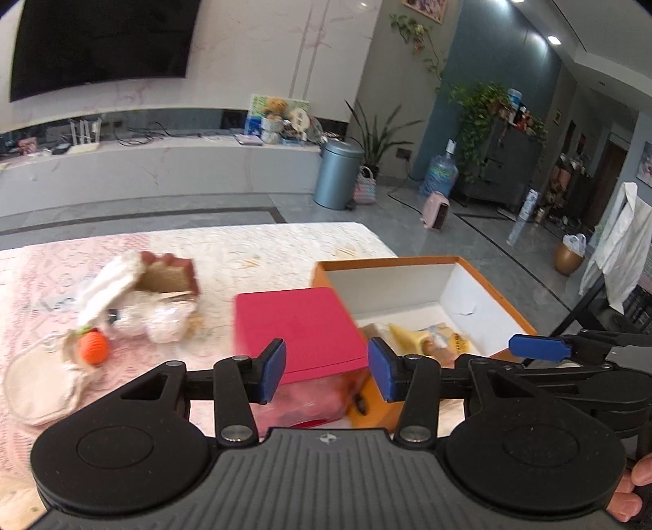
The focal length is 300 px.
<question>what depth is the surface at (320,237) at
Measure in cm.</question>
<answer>68.9</answer>
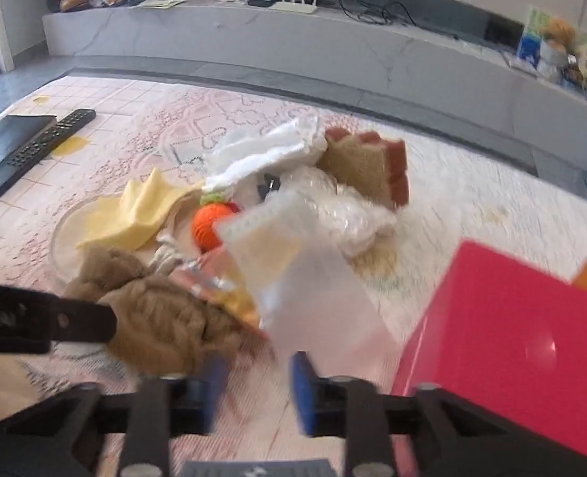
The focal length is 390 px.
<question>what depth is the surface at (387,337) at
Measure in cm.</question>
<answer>29.2</answer>
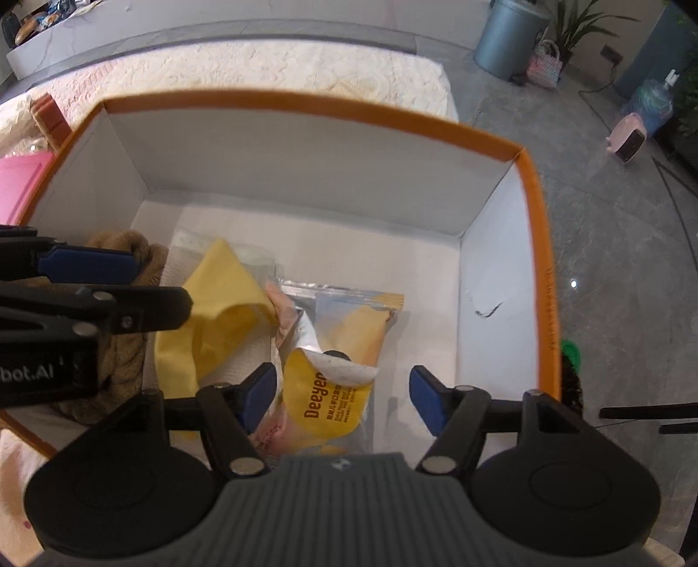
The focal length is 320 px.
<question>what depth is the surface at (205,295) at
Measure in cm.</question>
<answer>16.8</answer>
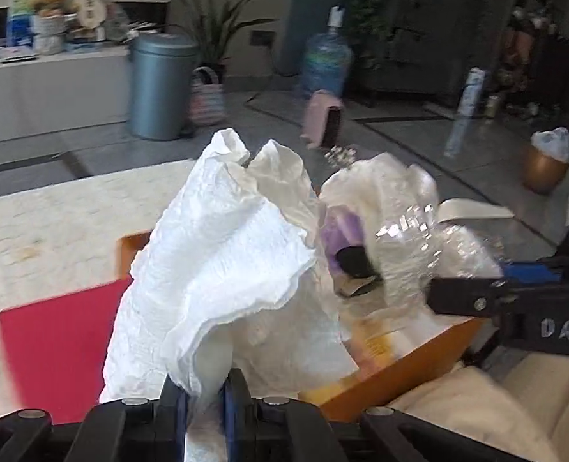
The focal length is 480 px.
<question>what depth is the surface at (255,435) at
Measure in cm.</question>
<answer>9.0</answer>
